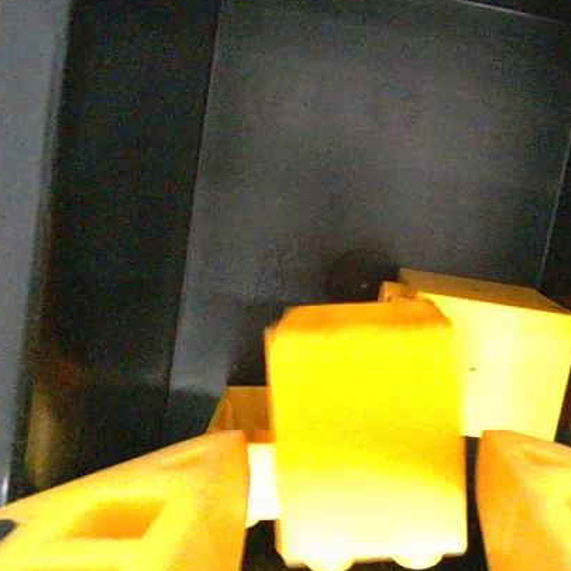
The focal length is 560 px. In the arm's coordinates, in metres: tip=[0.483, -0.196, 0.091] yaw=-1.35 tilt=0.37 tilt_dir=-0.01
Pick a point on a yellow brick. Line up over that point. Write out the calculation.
Yellow brick: pixel (364, 433)
Spot straight below the gripper: (360, 449)
Offset right in the image ≈ 0.001 m
Offset up in the image ≈ 0.003 m
Image right, in the arm's axes = (cos(yaw), sin(yaw)) = (cos(-1.35), sin(-1.35)) = (0.219, -0.976)
Image up, in the arm's axes = (-sin(yaw), cos(yaw)) = (0.976, 0.219)
Move = offset right × image right + offset up × image up = 0.001 × (0.219, -0.976) + 0.003 × (0.976, 0.219) = (0.003, 0.000) m
Goal = tip + move = (0.483, -0.196) + (0.003, 0.000) = (0.486, -0.196) m
Length of the move = √(0.003² + 0.000²) = 0.003 m
Lined up before the move (within 0.02 m)? 0.003 < 0.02, so yes
